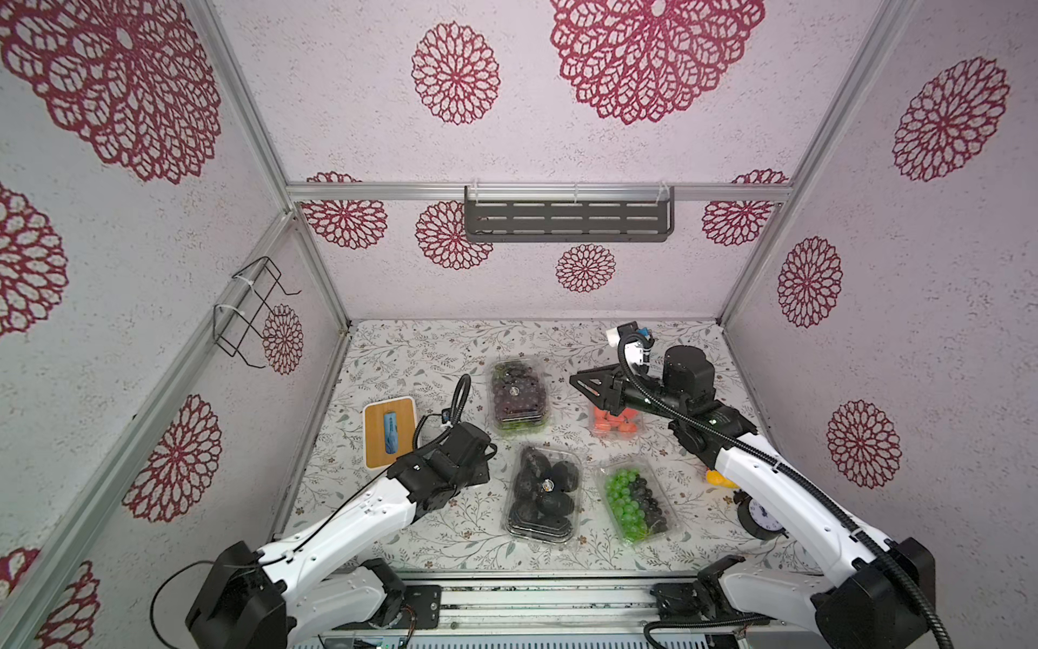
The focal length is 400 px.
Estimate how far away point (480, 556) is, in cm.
81.6
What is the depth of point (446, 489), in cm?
58.8
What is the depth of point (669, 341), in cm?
119.3
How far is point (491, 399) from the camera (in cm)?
100.8
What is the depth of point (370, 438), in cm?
91.7
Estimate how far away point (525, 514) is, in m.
0.786
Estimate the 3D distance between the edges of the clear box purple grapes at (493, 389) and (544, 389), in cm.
12.8
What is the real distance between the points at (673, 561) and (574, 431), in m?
0.344
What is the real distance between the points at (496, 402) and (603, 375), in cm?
39.6
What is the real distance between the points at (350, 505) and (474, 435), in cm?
20.1
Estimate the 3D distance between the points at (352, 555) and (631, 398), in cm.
45.3
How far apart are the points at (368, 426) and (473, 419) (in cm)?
24.8
